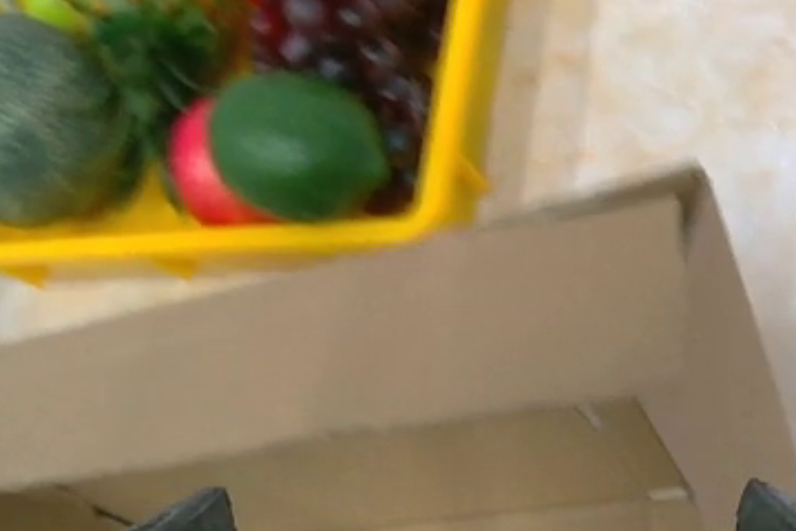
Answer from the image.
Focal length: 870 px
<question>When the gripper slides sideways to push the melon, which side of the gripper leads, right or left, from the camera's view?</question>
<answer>Left.</answer>
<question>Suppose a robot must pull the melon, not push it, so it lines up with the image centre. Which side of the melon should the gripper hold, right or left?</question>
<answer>Right.</answer>
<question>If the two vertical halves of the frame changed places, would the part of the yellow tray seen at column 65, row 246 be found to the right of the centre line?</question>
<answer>Yes.</answer>
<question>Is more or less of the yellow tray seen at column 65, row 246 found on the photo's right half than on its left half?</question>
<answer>Less.</answer>
